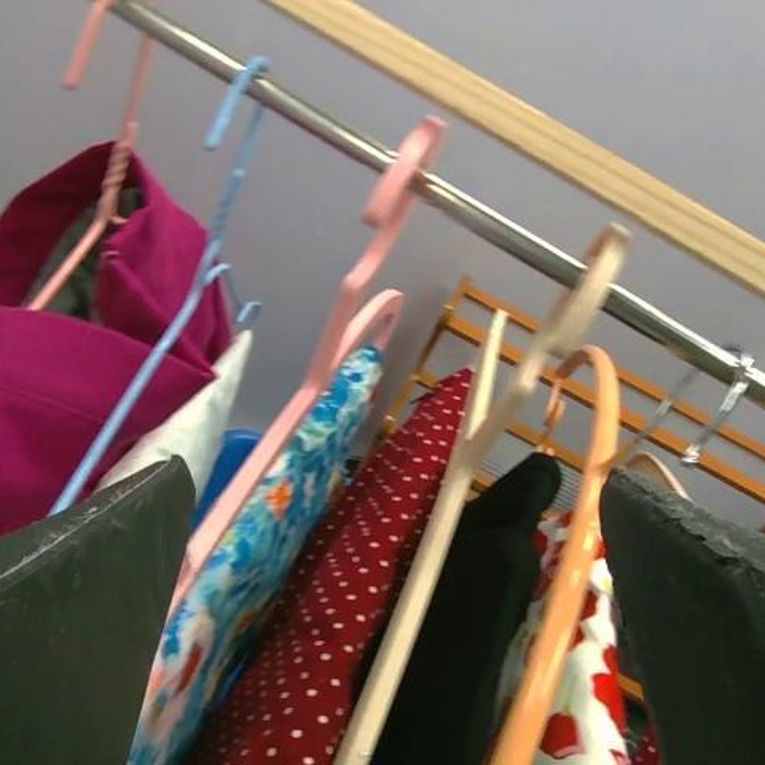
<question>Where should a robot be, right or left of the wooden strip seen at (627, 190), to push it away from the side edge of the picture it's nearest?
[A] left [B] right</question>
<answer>B</answer>
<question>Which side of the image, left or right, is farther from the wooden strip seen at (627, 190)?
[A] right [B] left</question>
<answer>B</answer>
